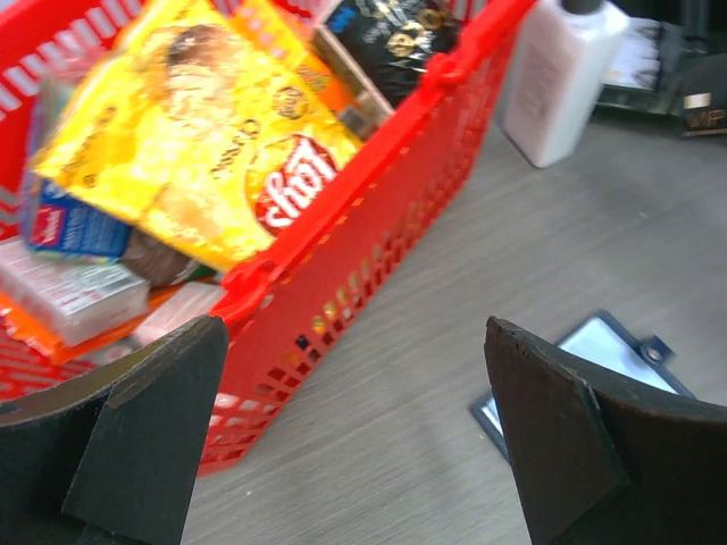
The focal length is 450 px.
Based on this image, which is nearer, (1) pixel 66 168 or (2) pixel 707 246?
(1) pixel 66 168

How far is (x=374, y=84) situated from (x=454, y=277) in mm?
199

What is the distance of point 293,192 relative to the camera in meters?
0.346

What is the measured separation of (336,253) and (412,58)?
155 millimetres

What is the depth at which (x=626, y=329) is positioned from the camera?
397 millimetres

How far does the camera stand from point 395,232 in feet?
1.195

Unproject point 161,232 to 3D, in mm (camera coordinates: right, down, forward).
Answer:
(-140, -30, 307)

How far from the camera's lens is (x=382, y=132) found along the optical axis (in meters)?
0.231

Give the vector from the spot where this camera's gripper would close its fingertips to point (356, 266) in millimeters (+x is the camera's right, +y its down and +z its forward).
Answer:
(-3, -25, 183)

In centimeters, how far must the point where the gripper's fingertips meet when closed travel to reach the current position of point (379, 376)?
26.9

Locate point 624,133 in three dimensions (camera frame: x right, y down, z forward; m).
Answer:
(0.288, -0.157, 0.491)

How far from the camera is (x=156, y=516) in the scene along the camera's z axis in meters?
0.098

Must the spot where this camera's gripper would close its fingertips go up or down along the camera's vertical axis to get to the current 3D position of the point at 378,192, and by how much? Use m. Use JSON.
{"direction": "up", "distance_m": 0.069}

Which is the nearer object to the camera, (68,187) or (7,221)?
(68,187)

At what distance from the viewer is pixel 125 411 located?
0.086 metres

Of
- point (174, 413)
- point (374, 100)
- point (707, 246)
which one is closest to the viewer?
point (174, 413)

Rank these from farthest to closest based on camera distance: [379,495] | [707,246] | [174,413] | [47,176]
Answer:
[707,246]
[379,495]
[47,176]
[174,413]

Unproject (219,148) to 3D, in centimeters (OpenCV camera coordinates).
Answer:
(-10.7, -9.3, 32.8)

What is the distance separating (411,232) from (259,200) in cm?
14.7

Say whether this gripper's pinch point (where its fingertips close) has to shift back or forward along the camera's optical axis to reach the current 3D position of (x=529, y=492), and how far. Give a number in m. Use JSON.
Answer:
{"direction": "back", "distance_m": 0.037}

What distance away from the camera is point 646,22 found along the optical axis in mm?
531

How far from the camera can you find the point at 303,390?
40.9cm

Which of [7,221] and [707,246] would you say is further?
[707,246]

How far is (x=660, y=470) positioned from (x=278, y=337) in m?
0.242

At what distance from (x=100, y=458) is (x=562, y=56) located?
41.7cm

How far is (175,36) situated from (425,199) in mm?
223

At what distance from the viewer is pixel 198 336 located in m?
0.126
